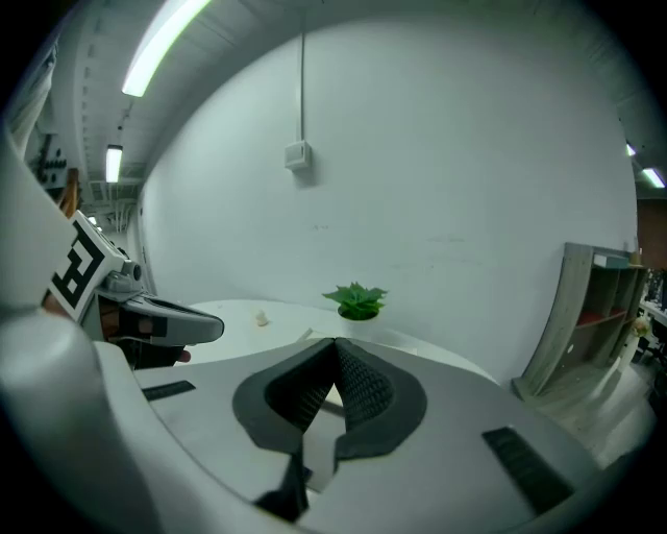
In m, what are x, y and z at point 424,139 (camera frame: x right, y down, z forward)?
(0.276, -0.379, 0.367)

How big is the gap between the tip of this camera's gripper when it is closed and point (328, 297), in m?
0.32

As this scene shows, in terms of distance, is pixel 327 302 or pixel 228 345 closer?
pixel 228 345

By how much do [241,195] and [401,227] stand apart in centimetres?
71.2

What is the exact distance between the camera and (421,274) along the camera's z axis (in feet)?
1.50

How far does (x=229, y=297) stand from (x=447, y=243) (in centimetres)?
109.4

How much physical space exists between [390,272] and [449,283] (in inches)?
7.68

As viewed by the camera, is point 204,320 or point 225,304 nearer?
point 204,320

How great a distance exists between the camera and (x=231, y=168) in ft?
2.13

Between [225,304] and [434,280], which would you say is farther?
[225,304]

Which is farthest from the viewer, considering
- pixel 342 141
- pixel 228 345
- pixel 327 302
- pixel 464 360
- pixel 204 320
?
pixel 327 302

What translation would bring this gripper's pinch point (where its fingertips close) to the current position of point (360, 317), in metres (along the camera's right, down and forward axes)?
(0.071, 0.078, 0.264)

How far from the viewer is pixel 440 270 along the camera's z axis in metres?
0.43

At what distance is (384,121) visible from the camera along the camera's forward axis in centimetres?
39.4

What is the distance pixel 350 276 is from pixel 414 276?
21.1 centimetres

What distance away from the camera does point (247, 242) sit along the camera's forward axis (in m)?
0.69

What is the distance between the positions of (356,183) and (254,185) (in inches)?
17.98

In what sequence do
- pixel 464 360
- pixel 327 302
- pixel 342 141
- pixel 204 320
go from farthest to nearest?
pixel 327 302
pixel 342 141
pixel 464 360
pixel 204 320

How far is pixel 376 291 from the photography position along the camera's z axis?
1.208 ft

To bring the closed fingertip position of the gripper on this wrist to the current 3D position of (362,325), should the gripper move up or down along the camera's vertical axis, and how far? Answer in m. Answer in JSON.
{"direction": "down", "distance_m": 0.092}

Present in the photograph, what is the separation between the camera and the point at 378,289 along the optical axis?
369 mm

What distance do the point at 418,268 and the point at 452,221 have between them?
0.18 meters

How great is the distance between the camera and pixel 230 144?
0.63 m

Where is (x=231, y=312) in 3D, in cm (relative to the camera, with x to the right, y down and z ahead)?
(-43.1, 20.6, 58.6)

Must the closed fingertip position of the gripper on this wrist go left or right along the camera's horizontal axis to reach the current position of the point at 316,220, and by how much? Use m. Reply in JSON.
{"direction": "left", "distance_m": 0.055}

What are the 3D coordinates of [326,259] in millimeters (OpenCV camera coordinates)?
(-26, -16, 564)

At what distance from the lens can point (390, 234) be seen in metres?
0.47
